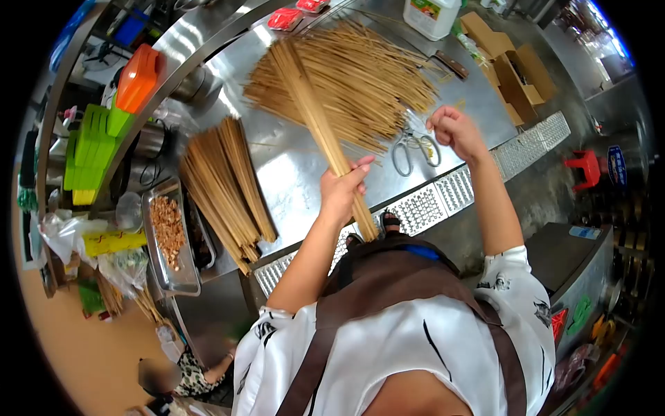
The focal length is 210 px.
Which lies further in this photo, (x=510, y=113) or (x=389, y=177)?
(x=510, y=113)

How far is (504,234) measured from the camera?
11.74 inches

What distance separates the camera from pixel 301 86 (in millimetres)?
299

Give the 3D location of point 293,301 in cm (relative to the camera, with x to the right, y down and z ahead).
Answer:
(-7.4, 15.7, 33.7)

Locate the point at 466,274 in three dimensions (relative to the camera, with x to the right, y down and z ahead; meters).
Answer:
(0.896, 0.451, 1.242)

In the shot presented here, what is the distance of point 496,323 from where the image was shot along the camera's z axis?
16.7cm

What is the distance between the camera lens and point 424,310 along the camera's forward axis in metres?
0.215

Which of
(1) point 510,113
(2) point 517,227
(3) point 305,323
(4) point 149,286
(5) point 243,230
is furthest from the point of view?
(1) point 510,113

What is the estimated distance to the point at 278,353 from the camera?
186 mm

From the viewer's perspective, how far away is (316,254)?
0.344 metres

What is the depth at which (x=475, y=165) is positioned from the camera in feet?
1.066

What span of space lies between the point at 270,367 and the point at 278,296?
0.553ft

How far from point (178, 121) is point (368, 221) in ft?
2.783

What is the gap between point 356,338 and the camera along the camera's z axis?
0.656ft

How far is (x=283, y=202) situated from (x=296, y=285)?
0.282 m

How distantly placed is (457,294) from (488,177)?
234 millimetres

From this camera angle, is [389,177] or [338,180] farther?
[389,177]

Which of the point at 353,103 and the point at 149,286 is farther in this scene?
the point at 149,286

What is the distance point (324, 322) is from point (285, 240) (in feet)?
1.240

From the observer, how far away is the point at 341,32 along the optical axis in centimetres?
49.9

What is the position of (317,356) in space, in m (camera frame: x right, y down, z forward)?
(-0.021, 0.155, 0.186)

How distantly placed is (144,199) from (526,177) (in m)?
2.429

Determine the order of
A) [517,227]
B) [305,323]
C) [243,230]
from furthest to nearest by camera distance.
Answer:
[243,230] → [517,227] → [305,323]
